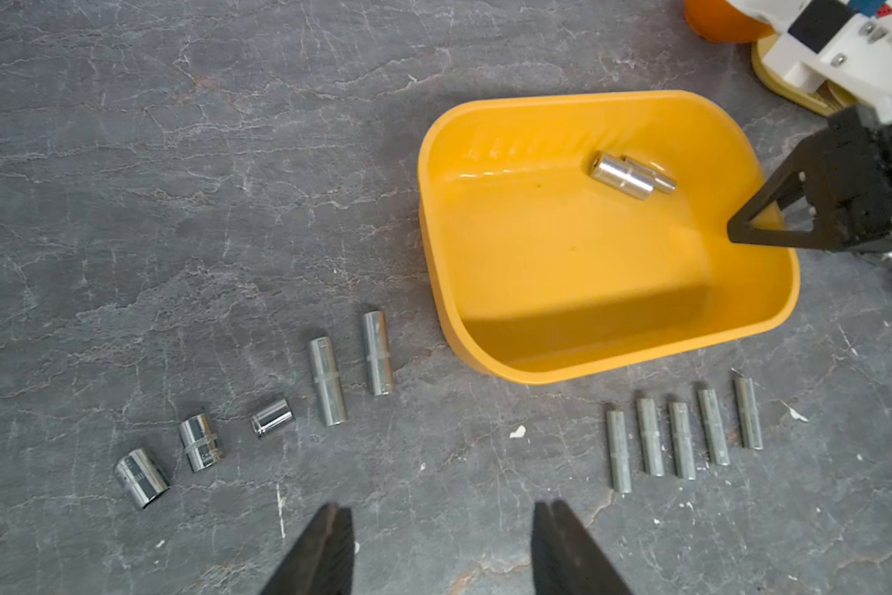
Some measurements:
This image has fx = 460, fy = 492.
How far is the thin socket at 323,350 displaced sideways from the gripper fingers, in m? Looks like 0.070 metres to the left.
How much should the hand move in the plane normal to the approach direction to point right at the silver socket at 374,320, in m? You'd move 0.041 metres to the left and 0.075 metres down.
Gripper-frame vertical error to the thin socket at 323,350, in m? The gripper's vertical error to the thin socket at 323,350, expressed in its own frame, is 0.083 metres down.
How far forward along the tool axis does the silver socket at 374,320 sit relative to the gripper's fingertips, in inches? Roughly 7.0 inches ahead of the tips.
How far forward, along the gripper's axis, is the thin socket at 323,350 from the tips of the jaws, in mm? About 161 millimetres, forward only.
